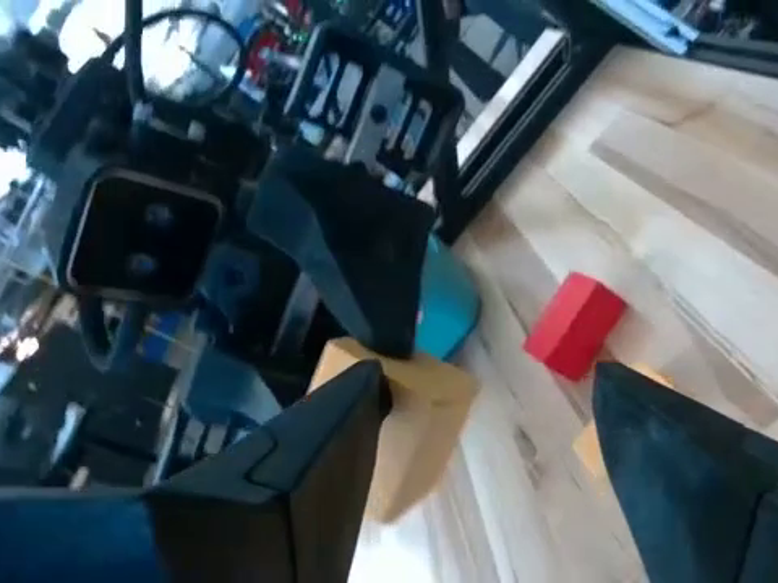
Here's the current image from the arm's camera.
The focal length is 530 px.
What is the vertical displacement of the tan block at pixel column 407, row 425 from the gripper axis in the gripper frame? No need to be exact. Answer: 1 cm down
